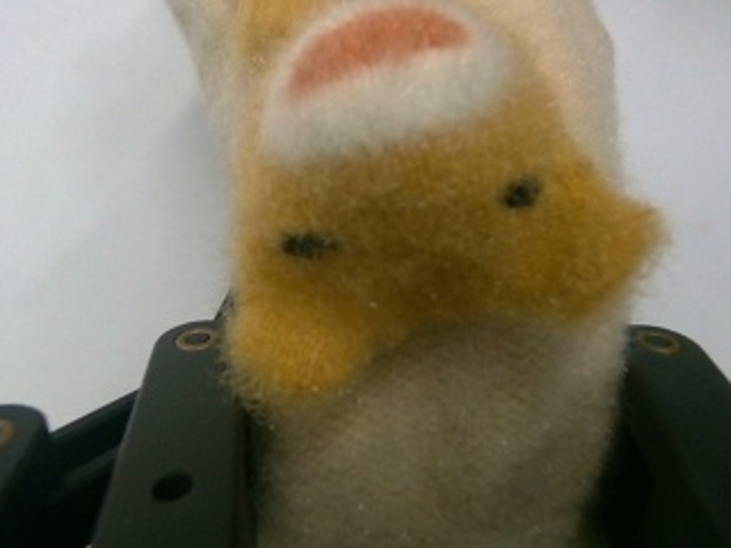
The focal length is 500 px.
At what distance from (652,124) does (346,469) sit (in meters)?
0.156

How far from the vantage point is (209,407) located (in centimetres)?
6.7

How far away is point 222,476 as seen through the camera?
5.5 centimetres

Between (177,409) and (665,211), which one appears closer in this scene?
(177,409)

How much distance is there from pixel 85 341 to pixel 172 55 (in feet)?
0.311

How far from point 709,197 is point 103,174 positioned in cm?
18.8

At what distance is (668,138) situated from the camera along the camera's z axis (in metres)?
0.160

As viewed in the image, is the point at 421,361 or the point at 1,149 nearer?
the point at 421,361

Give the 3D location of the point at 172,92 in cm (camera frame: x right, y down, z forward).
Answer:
(-6.2, -5.8, 15.9)

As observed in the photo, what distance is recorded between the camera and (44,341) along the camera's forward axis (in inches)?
5.34

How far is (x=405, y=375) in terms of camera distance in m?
0.061

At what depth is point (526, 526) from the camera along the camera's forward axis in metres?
0.069

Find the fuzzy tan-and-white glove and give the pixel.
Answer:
(432, 284)

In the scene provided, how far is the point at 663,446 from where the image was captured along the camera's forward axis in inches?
2.37

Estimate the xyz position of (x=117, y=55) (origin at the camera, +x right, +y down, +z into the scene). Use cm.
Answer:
(-8.1, -7.1, 16.2)

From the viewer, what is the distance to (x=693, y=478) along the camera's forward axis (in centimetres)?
5.3

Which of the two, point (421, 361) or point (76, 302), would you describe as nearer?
point (421, 361)
